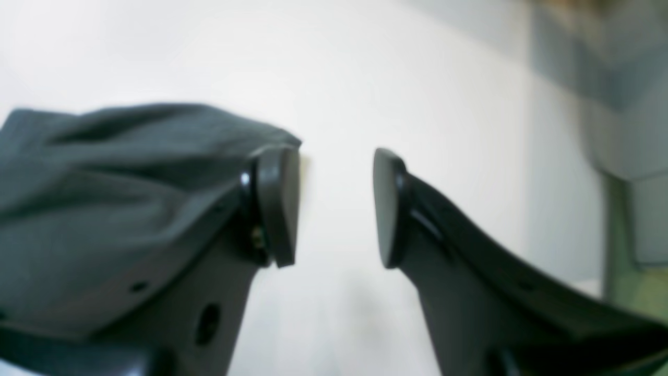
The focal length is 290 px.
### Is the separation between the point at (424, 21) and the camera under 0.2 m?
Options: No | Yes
No

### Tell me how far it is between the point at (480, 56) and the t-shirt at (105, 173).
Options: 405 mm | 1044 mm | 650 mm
405 mm

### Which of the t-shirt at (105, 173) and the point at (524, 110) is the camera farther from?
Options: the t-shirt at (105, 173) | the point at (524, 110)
the point at (524, 110)

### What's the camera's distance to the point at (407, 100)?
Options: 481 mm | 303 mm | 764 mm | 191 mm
303 mm

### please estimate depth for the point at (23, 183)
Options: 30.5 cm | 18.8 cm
18.8 cm

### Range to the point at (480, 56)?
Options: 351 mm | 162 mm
351 mm

